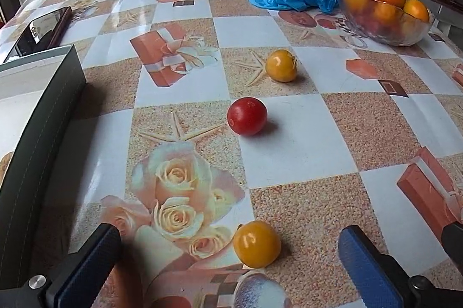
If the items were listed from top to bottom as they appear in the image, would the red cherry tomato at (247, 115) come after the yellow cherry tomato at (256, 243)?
No.

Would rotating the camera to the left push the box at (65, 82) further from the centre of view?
No.

